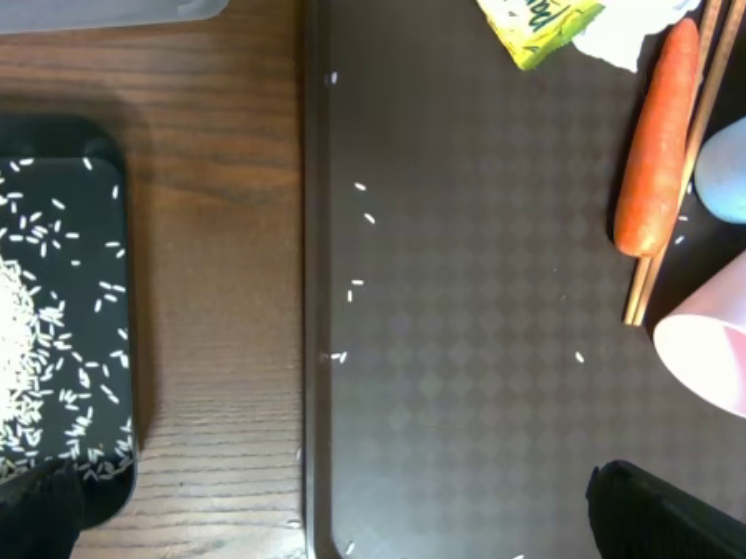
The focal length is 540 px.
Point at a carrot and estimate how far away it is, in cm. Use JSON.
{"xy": [647, 204], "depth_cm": 28.9}
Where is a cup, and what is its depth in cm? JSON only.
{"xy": [736, 324], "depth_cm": 25.6}
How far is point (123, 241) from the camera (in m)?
0.274
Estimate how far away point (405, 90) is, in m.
0.294
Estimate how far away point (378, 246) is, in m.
0.293
